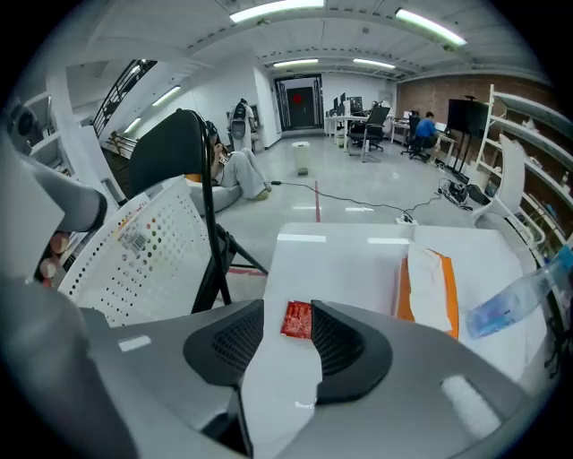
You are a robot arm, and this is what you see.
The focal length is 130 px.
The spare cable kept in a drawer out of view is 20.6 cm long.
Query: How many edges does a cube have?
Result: 12 edges
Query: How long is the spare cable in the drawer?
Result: 20.6 cm
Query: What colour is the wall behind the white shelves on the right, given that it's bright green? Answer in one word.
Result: Brown
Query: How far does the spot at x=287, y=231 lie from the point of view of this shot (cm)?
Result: 34.7 cm, roughly.
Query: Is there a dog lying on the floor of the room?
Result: No, there isn't.
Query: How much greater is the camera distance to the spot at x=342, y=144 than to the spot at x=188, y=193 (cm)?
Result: I'd say 265.0 cm.
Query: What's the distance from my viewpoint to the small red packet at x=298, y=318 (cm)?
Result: The depth is 19.5 cm.
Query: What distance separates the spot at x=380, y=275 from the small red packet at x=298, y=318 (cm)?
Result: Approximately 17.6 cm.
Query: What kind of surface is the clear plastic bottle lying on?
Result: A white tabletop
